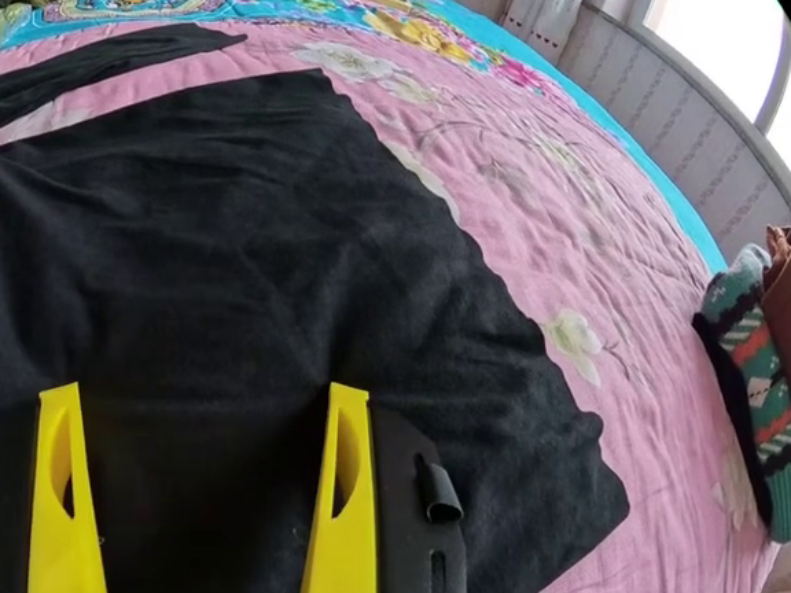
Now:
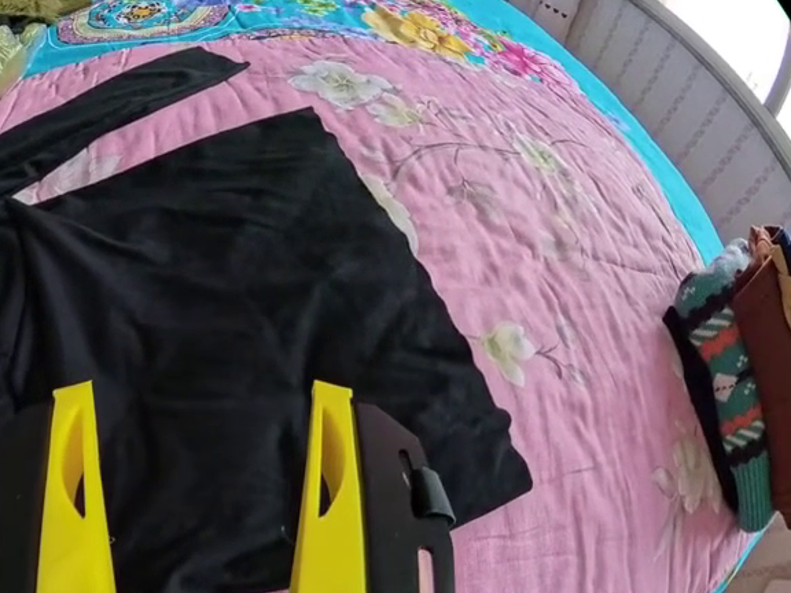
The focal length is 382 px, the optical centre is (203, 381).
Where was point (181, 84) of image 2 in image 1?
[170, 47]
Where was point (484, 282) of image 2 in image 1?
[533, 265]
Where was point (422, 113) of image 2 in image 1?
[438, 95]
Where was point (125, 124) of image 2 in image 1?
[101, 78]
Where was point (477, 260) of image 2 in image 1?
[522, 241]
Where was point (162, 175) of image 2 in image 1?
[139, 123]
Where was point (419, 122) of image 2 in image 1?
[436, 102]
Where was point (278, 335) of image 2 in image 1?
[292, 307]
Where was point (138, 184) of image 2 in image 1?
[108, 132]
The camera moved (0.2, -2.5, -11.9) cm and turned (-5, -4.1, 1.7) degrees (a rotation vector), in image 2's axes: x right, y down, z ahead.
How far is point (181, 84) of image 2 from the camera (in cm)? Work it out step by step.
Same point in image 1: (170, 47)
Lens distortion: too large to triangulate
Depth ≈ 46.6 cm
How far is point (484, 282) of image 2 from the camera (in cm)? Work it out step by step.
Same point in image 1: (533, 265)
Lens distortion: too large to triangulate
Depth ≈ 33.7 cm
